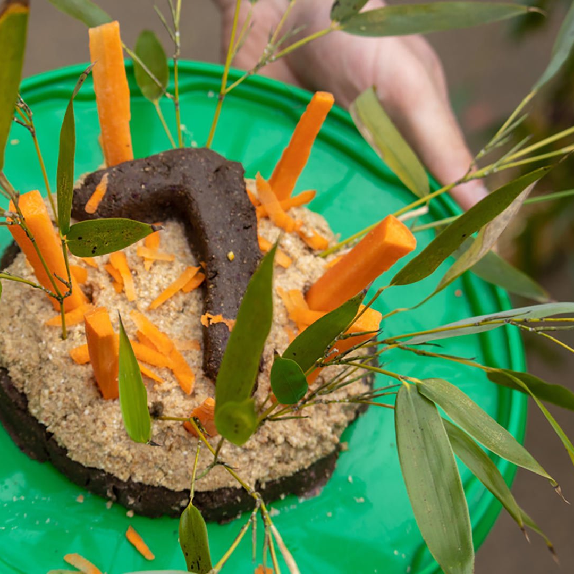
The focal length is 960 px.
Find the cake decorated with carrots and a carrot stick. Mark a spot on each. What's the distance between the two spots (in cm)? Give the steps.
Cake decorated with carrots: pixel (179, 317), depth ~ 57.0 cm
Carrot stick: pixel (111, 92), depth ~ 55.8 cm
Offset across the image ~ 13.7 cm
Depth offset = 57.0 - 55.8 = 1.2 cm
Straight-line distance = sqrt(offset across the image**2 + depth offset**2) = sqrt(13.7**2 + 1.2**2) = 13.8 cm
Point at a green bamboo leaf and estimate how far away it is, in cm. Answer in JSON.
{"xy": [507, 314], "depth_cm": 45.3}
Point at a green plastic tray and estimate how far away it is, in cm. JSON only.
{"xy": [37, 501], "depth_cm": 56.3}
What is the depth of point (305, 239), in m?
0.620
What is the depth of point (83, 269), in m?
0.566
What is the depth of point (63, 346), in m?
0.559
